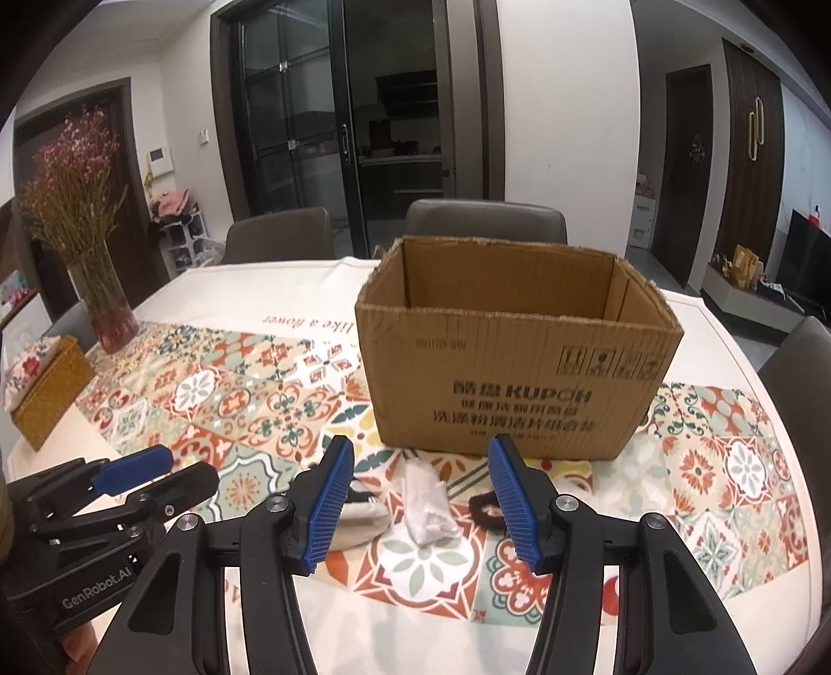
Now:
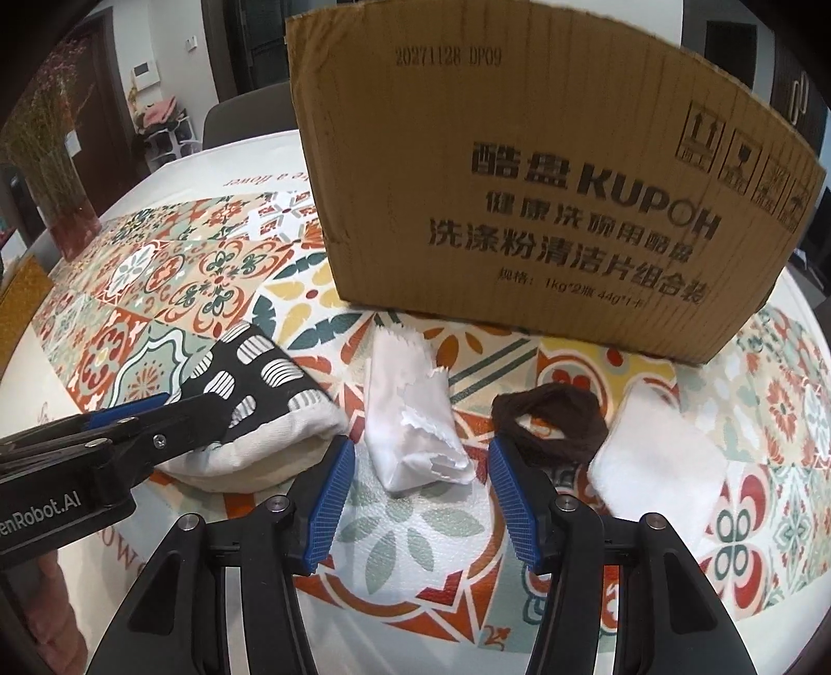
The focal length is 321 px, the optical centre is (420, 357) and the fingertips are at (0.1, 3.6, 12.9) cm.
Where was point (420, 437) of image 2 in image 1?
[433, 517]
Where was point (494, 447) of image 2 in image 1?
[472, 521]
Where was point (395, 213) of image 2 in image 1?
[415, 407]
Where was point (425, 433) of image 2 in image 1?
[436, 515]
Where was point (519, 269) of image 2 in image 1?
[481, 430]
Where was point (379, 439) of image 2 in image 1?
[413, 519]
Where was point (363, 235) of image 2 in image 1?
[397, 415]
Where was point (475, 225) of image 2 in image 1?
[456, 412]
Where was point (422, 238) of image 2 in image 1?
[429, 418]
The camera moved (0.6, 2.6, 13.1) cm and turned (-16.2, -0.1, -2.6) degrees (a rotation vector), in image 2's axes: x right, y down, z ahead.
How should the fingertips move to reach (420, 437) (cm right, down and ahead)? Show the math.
Match in image 1: (433, 517)
Lens distortion: too large to triangulate
Estimated depth ~ 11.2 cm
Right of the camera = (x - centre x) * depth / focal length = (420 - 420) * 11.2 / 321 = 0.0 cm
Down from the camera = (y - centre y) * depth / focal length = (437 - 357) * 11.2 / 321 = 2.8 cm
Offset = (right, down, depth) - fingertips = (0.0, 2.8, 11.2) - (0.1, 3.6, 12.9) = (-0.1, -0.8, -1.7) cm
Between the fingers? maybe
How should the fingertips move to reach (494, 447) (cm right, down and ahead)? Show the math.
Match in image 1: (472, 521)
Lens distortion: significant, but it mostly cancels in the depth
Without the rotation = (472, 521) rotated by (16.2, 0.1, 2.6) degrees = (463, 421)
Parallax in x = 463 - 494 = -31 px
Pixels from centre = 463 - 420 = 43 px
Depth = (focal length * move right - pixels from centre * move ahead) / parallax = (321 * 0.6 - 43 * 13.1) / (-31) = (192.6 - 563.3) / (-31) = -370.7 / (-31) = 12.0 cm
Right of the camera ~ 2.9 cm
Down from the camera ~ 3.5 cm
Offset = (right, down, depth) - fingertips = (2.9, 3.5, 12.0) - (0.1, 3.6, 12.9) = (2.8, -0.1, -0.9) cm
Between the fingers? maybe
